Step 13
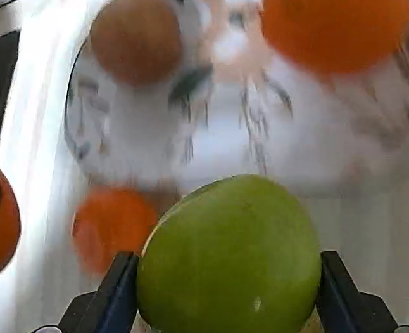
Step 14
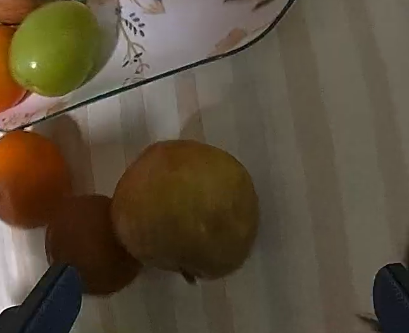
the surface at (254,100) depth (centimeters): 19.6
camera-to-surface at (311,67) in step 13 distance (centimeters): 19.2
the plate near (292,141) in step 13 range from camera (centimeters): 23.1
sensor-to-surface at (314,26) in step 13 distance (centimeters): 17.4
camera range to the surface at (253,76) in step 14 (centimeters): 19.7
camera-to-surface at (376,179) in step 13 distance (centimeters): 21.2
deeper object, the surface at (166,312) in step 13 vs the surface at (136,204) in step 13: surface at (136,204) in step 13
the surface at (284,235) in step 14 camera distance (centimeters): 18.8
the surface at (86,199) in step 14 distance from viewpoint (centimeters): 19.3
